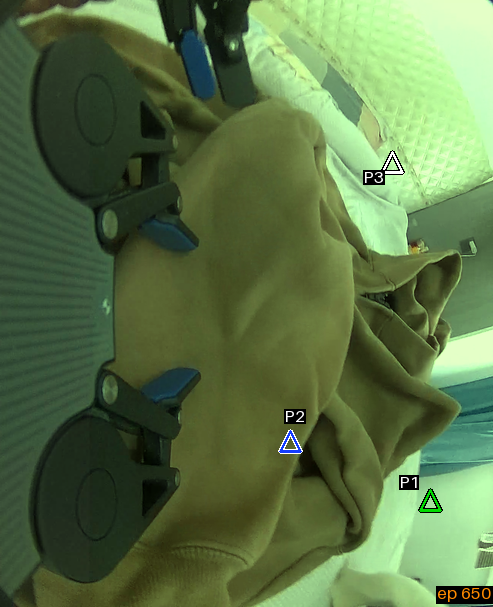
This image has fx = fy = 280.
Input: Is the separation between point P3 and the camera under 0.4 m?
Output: Nope
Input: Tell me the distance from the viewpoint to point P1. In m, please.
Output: 1.227
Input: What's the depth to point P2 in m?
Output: 0.147
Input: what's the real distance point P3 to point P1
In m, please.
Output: 1.926
